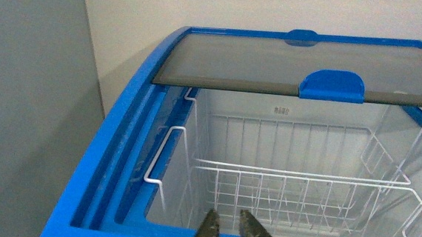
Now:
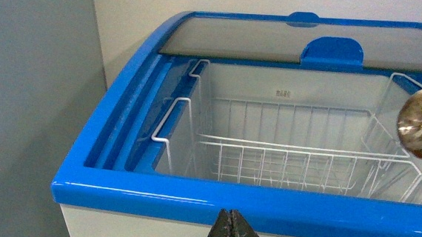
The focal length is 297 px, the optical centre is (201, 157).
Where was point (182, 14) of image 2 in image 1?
[178, 32]
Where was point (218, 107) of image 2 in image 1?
[216, 123]
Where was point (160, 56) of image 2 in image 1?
[153, 86]
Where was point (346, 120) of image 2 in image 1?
[345, 137]
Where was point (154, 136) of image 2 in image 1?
[147, 177]
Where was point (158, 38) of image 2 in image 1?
[152, 65]
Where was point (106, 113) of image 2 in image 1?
[95, 160]
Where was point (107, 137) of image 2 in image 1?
[96, 187]
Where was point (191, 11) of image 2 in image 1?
[187, 27]
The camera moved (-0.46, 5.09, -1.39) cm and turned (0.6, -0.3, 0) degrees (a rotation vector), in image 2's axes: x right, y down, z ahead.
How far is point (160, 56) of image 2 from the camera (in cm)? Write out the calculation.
In image 1: (153, 86)
Lens distortion: small
With the camera's turn undone = (153, 86) rotated by (-0.6, 0.3, 0) degrees = (155, 89)
Disparity in y = 89 - 56 = 33 px
Pixels from centre = 89 - 157 = -68 px
Depth = (focal length · move down - pixels from centre · move ahead) / disparity = (297 · 5.09 - (-68) · (-1.39)) / 33 = (1511.73 - 94.52) / 33 = 1417.21 / 33 = 42.9 cm
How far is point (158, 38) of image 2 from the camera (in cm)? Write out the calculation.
In image 1: (152, 65)
Lens distortion: small
With the camera's turn undone = (152, 65) rotated by (-0.6, 0.3, 0) degrees = (154, 68)
Disparity in y = 68 - 38 = 30 px
Pixels from centre = 68 - 157 = -89 px
Depth = (focal length · move down - pixels from centre · move ahead) / disparity = (297 · 5.09 - (-89) · (-1.39)) / 30 = (1511.73 - 123.71) / 30 = 1388.02 / 30 = 46.3 cm
